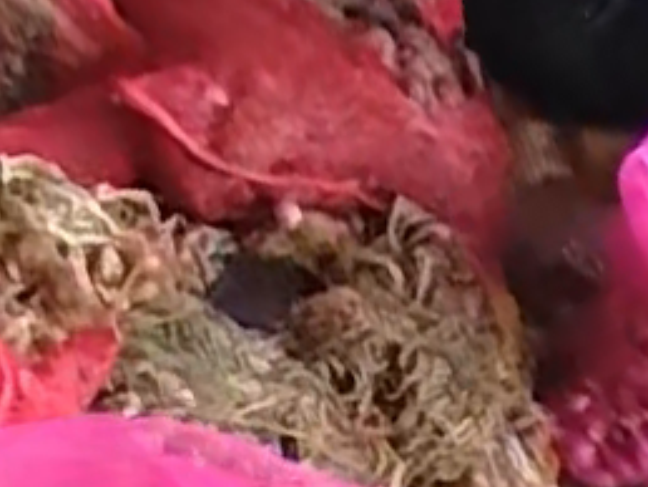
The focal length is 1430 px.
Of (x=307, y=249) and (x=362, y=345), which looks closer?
(x=362, y=345)

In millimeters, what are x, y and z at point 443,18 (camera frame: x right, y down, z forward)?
(150, -280, 1803)

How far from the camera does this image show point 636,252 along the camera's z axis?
1.255 m

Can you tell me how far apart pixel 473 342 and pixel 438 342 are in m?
0.061

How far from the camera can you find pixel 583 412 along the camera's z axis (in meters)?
1.348

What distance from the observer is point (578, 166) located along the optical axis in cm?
165.0

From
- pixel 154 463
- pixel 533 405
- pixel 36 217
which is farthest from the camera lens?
pixel 533 405

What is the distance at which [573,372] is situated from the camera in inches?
59.90

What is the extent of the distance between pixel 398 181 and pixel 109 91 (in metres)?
0.305

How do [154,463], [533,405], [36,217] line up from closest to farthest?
[154,463]
[36,217]
[533,405]

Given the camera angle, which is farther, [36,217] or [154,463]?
[36,217]

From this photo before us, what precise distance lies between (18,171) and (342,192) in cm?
36.2

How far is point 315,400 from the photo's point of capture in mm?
1219

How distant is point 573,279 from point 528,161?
0.189 m

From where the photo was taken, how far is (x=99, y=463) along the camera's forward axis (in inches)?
22.60

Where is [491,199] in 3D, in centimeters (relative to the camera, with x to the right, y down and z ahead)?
(18.0, -4.7, 153.5)

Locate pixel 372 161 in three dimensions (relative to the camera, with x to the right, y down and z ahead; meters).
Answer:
(0.051, -0.083, 1.476)

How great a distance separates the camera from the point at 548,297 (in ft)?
5.672

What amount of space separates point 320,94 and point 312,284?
188 millimetres

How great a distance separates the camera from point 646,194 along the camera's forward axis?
1.247 metres

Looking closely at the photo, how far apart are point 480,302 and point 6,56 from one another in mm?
525

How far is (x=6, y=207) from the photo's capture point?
1.193 m

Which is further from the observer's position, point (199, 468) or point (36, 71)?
point (36, 71)
